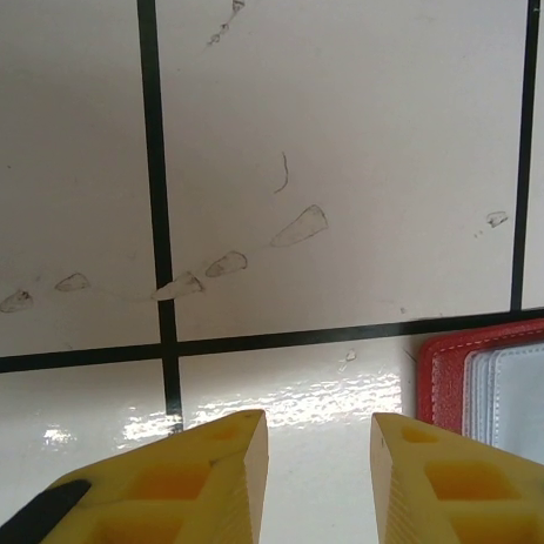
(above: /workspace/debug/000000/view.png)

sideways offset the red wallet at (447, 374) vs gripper 1.4 inches to the right
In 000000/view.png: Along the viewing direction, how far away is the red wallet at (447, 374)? Around 5.1 inches
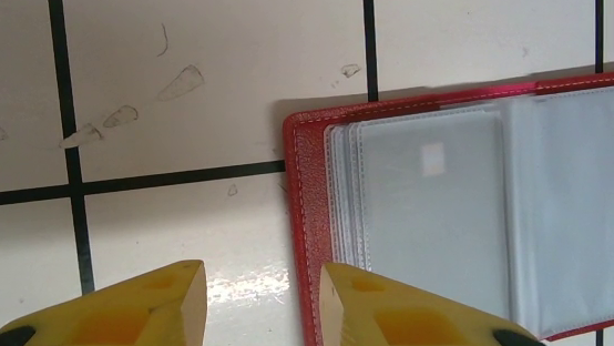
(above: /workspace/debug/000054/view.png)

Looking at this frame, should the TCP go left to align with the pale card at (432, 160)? No
